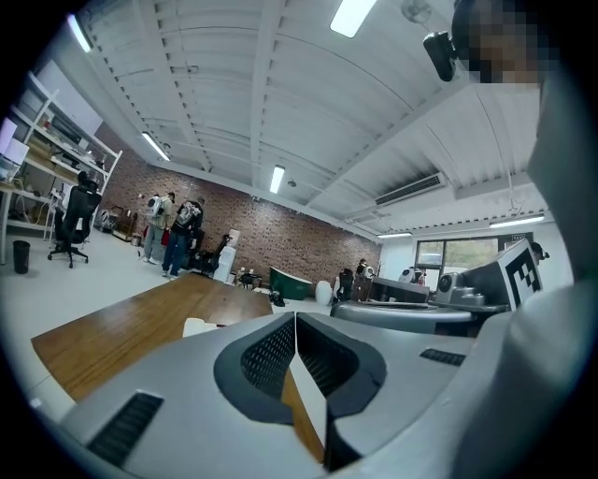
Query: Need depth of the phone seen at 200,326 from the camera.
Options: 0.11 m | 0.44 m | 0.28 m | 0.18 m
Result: 0.28 m
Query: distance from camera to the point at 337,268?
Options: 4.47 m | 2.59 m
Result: 4.47 m
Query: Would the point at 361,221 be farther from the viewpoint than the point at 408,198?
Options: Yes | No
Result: Yes
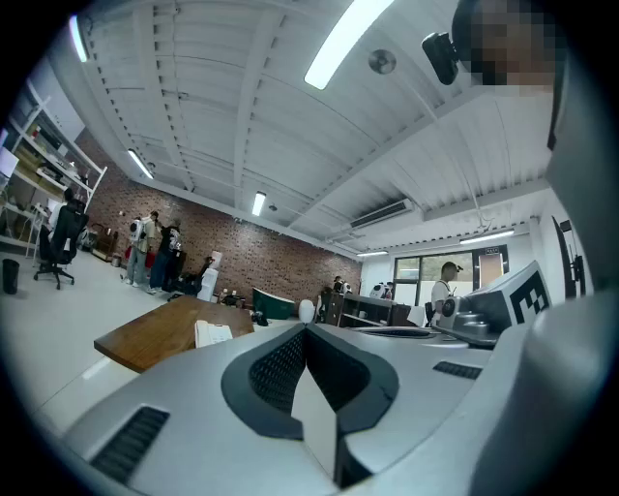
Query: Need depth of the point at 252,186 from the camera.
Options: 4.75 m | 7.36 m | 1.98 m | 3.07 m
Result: 3.07 m
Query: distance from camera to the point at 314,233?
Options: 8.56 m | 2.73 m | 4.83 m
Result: 4.83 m
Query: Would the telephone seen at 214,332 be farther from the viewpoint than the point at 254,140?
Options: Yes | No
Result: No
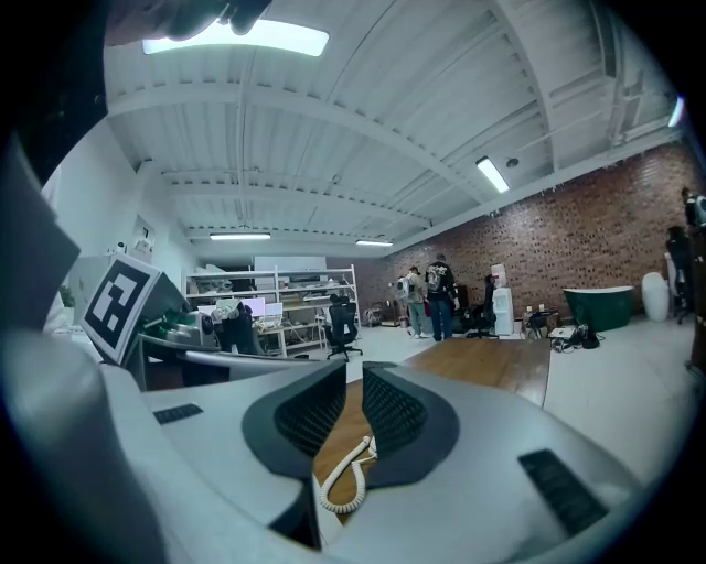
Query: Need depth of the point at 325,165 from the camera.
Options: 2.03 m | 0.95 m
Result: 2.03 m
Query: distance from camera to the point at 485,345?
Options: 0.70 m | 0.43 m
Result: 0.70 m
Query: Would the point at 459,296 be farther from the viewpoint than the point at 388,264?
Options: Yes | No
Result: No
